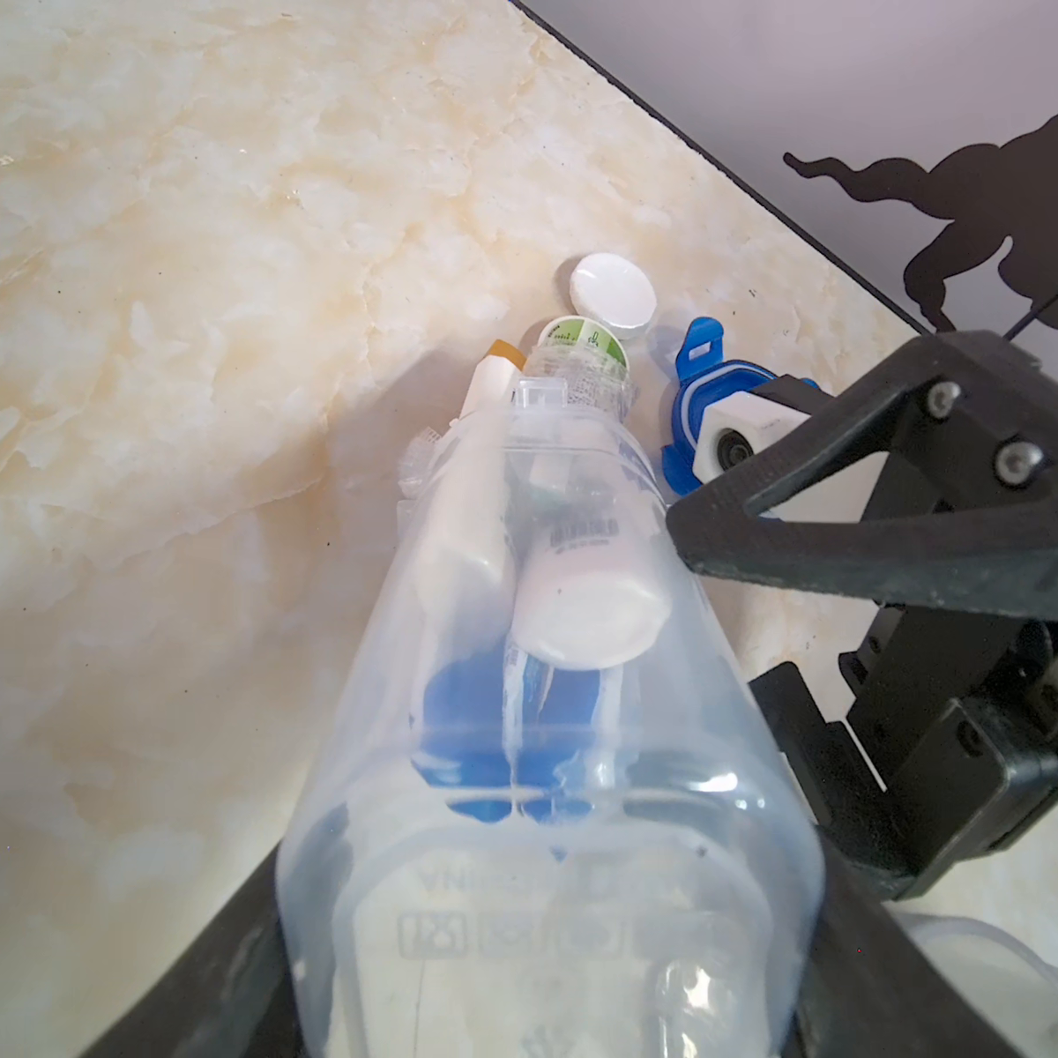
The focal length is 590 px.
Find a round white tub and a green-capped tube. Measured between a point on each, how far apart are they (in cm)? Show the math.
Round white tub: pixel (613, 293), depth ≈ 31.3 cm
Green-capped tube: pixel (577, 346), depth ≈ 26.7 cm
Gap across the image ≈ 4.3 cm
Depth gap = 31.3 − 26.7 = 4.6 cm
Total distance = √(gap across the image² + depth gap²) = √(4.3² + 4.6²) = 6.3 cm
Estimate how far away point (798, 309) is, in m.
0.367
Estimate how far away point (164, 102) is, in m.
0.270
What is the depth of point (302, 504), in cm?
22.1
